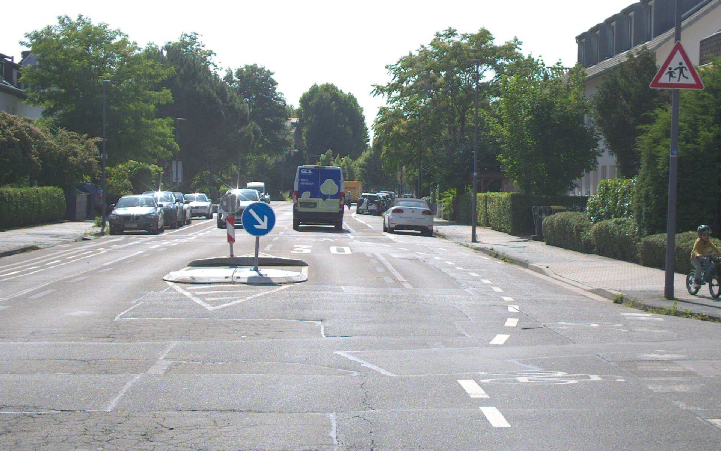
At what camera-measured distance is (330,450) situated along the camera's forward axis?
7.65 m

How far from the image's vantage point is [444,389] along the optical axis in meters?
10.0

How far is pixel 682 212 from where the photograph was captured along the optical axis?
27.3 metres

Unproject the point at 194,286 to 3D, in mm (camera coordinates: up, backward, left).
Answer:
(-1023, -20062, 2551)

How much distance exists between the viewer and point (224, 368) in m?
11.1

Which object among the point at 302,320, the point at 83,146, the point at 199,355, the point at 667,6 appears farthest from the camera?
the point at 83,146

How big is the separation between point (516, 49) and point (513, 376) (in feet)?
195

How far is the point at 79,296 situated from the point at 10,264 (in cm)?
805

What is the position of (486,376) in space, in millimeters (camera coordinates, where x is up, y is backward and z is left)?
(-1293, -10796, -1080)

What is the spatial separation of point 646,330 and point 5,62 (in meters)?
57.0

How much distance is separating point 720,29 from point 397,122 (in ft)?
82.1

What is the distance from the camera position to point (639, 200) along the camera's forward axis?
3240cm

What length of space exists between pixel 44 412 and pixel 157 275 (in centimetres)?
1372

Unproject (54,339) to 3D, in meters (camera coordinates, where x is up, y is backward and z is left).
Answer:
(-1.21, -13.26, 3.13)

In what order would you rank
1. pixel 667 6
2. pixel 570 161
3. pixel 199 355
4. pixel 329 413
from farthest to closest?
pixel 667 6, pixel 570 161, pixel 199 355, pixel 329 413

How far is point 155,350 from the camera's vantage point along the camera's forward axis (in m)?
12.1

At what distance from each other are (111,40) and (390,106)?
15757 millimetres

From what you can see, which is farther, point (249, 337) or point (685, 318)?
point (685, 318)

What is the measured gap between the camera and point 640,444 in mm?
7955

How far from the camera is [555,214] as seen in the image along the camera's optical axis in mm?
39473

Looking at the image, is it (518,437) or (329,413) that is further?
(329,413)

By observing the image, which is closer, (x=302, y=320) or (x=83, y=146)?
(x=302, y=320)

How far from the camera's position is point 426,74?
69.9m
